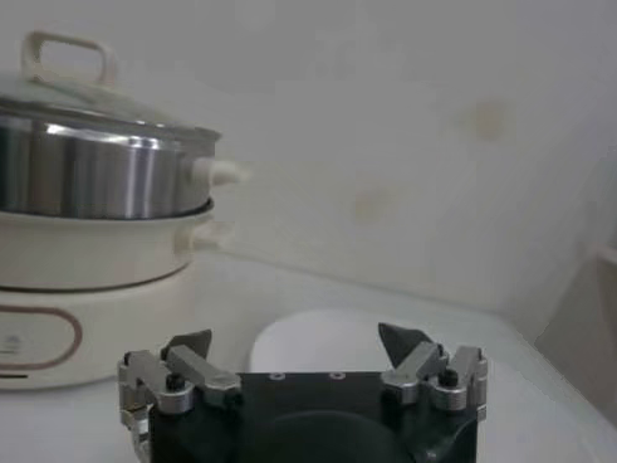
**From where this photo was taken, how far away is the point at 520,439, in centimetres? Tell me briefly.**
The point at 520,439 is at a depth of 39.2 cm.

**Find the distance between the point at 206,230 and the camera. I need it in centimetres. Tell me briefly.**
Seen from the camera, the point at 206,230 lies at a depth of 36.4 cm.

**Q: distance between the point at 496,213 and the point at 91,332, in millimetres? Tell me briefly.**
The real-world distance between the point at 496,213 and the point at 91,332 is approximately 656 mm.

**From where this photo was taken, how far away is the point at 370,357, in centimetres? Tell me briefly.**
The estimated depth of the point at 370,357 from the camera is 48.2 cm.

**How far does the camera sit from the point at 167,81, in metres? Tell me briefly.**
From the lens, the point at 167,81 is about 0.692 m away.

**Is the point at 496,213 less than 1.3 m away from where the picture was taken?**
Yes

